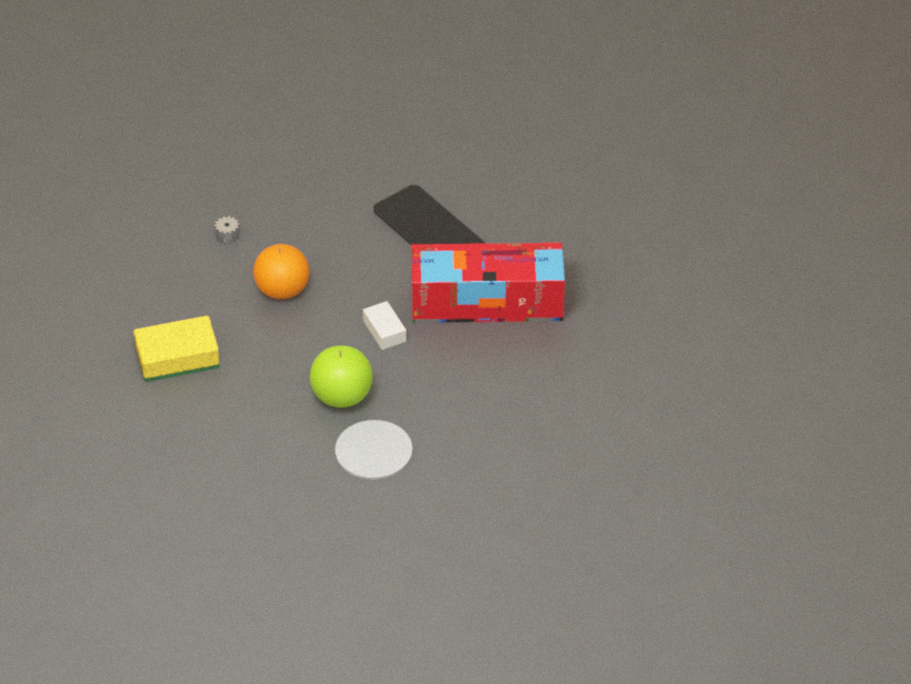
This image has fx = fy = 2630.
Q: 1.5 m: is the sponge at [176, 349] farther than that from the camera?
A: Yes
Q: Depth estimate for the phone at [422, 218], please.
A: 3.54 m
Q: Looking at this photo, what's the depth of pixel [261, 270]?
A: 3.40 m
